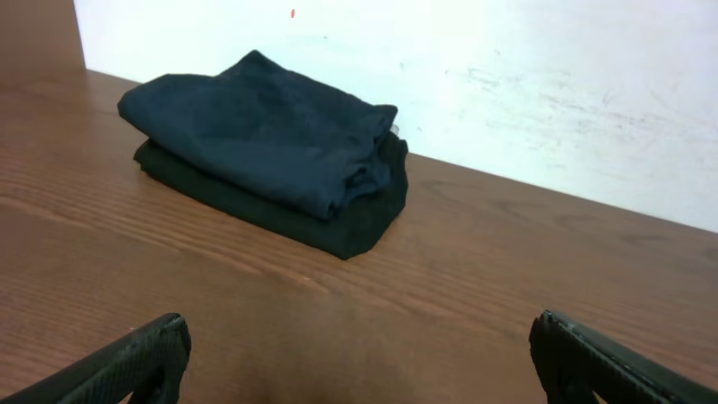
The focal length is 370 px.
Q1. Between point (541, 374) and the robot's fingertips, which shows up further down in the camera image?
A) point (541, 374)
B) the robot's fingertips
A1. A)

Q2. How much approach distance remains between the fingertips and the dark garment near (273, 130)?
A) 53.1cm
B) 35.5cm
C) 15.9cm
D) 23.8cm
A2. B)

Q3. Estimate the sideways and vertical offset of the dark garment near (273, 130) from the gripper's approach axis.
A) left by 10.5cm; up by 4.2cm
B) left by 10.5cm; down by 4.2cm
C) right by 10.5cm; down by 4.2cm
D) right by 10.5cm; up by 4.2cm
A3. B)

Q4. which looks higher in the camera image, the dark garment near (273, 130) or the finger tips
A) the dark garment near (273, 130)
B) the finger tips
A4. A)

